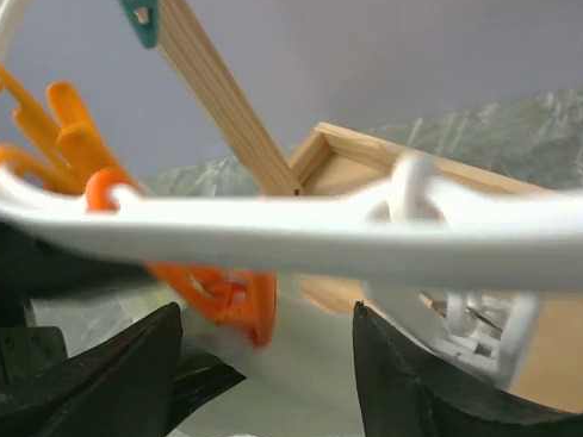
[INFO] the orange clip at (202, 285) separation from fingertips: 2.3 cm.
